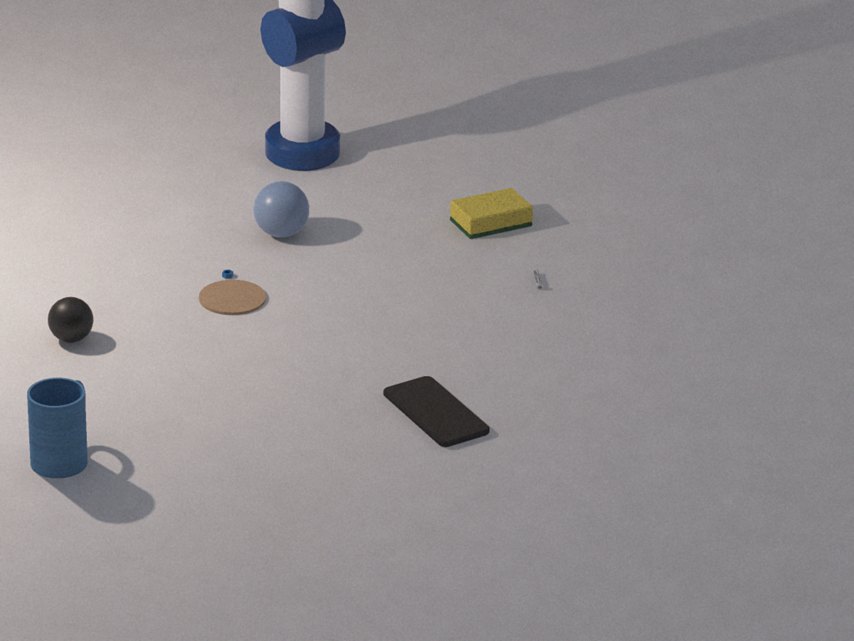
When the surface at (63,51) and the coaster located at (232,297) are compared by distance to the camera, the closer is the coaster located at (232,297).
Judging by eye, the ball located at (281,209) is 13.0 ft from the camera.
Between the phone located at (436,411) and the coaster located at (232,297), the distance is 1.2 ft.
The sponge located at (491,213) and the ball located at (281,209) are 0.9 ft apart.
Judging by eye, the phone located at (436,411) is 11.8 ft from the camera.
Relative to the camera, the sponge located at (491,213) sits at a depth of 13.1 ft.
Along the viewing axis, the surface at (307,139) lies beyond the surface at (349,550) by 2.6 ft.
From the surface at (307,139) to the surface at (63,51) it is 1.7 ft.
